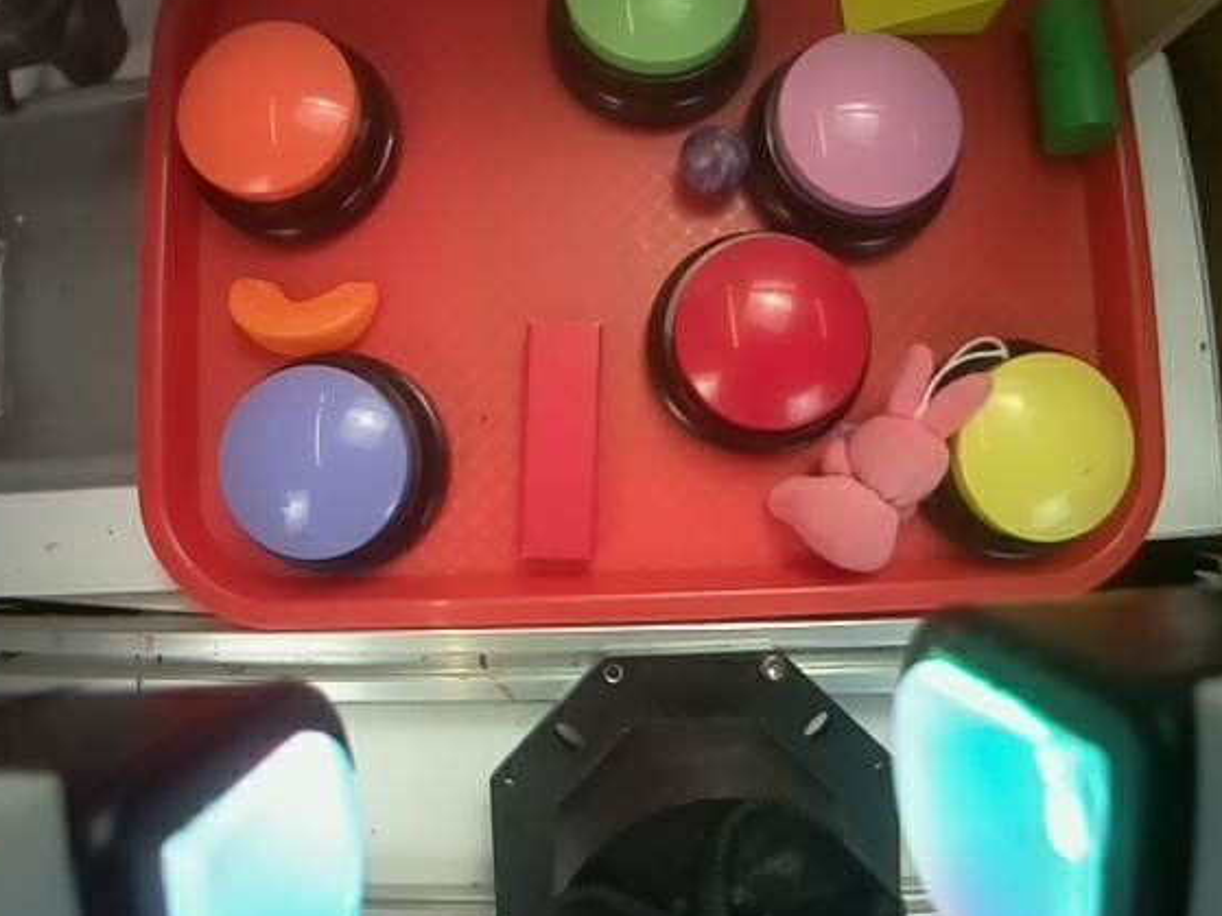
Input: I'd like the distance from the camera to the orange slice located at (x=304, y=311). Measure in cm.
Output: It's about 27.8 cm away.
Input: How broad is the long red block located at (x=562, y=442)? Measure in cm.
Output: About 2.8 cm across.
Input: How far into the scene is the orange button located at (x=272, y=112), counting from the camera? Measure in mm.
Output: Depth: 261 mm.
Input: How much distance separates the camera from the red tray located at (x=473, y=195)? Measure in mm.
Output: That's 293 mm.
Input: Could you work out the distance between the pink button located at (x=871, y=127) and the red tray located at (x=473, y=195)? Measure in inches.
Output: ~6.2 in
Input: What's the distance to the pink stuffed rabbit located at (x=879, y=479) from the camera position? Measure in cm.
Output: Roughly 26.4 cm from the viewpoint.
